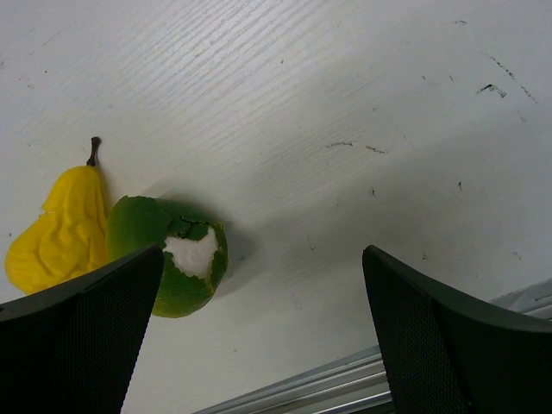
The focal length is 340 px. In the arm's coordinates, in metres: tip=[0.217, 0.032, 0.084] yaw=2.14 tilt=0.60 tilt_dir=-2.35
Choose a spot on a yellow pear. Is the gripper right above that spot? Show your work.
Yellow pear: at (62, 247)
Spot straight below the gripper: (284, 202)
Gap right in the picture ≈ -0.127 m
Gap up in the picture ≈ -0.020 m
Picture right, in the arm's axes = (cos(yaw), sin(yaw)) = (cos(2.14), sin(2.14)) = (-0.539, 0.842)
Picture up, in the arm's axes = (-sin(yaw), cos(yaw)) = (-0.842, -0.539)
Move = gap right × picture right + gap up × picture up = -0.127 × (-0.539, 0.842) + (-0.020) × (-0.842, -0.539) = (0.085, -0.096) m
Goal = tip + move = (0.217, 0.032) + (0.085, -0.096) = (0.302, -0.064) m
Distance to move = √(0.085² + (-0.096)²) = 0.128 m
Lined up (within 0.02 m)? 0.128 ≥ 0.02, so no
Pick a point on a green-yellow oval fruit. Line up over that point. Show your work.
Green-yellow oval fruit: at (191, 237)
Spot straight below the gripper: (284, 202)
Gap right in the picture ≈ -0.049 m
Gap up in the picture ≈ -0.012 m
Picture right, in the arm's axes = (cos(yaw), sin(yaw)) = (cos(2.14), sin(2.14)) = (-0.539, 0.842)
Picture up, in the arm's axes = (-sin(yaw), cos(yaw)) = (-0.842, -0.539)
Move = gap right × picture right + gap up × picture up = -0.049 × (-0.539, 0.842) + (-0.012) × (-0.842, -0.539) = (0.037, -0.035) m
Goal = tip + move = (0.217, 0.032) + (0.037, -0.035) = (0.254, -0.003) m
Distance to move = √(0.037² + (-0.035)²) = 0.051 m
Already lined up (within 0.02 m)? 0.051 ≥ 0.02, so no
